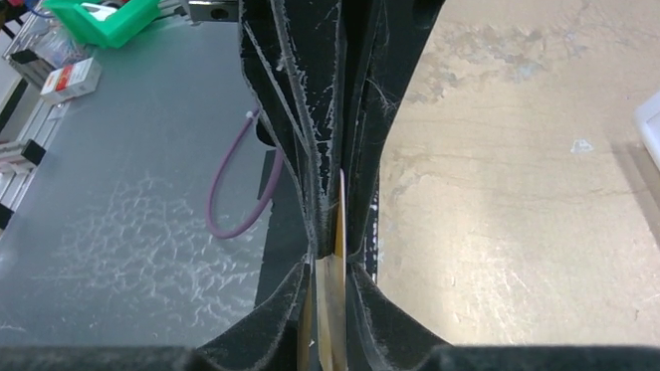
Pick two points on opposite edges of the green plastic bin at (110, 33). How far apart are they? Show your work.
Actual size ≈ 17.7 cm
Opposite edges: (53, 13), (158, 13)
Apparent size = 158 - 53 = 105 px
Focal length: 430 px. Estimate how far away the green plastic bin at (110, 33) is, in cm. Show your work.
Distance from the camera = focal length * actual size / apparent size = 430 * 17.7 / 105 = 72.5 cm
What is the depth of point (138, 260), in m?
0.47
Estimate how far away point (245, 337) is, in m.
0.08
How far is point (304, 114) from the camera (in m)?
0.12
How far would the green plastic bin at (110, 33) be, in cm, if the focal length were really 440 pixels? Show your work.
Distance from the camera = focal length * actual size / apparent size = 440 * 17.7 / 105 = 74.2 cm
